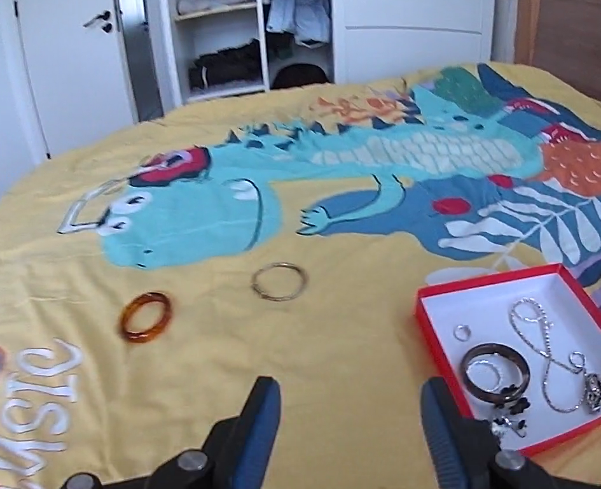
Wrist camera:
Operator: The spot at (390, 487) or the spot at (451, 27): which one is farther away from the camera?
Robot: the spot at (451, 27)
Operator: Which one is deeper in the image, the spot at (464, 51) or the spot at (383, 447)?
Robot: the spot at (464, 51)
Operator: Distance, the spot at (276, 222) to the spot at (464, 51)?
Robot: 145.0 centimetres
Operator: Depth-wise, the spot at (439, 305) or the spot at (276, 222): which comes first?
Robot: the spot at (439, 305)
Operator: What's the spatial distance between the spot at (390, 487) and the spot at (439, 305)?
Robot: 21.7 centimetres
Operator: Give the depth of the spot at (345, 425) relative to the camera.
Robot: 32.9 centimetres
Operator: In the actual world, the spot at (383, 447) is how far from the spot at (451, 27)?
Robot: 171.3 centimetres
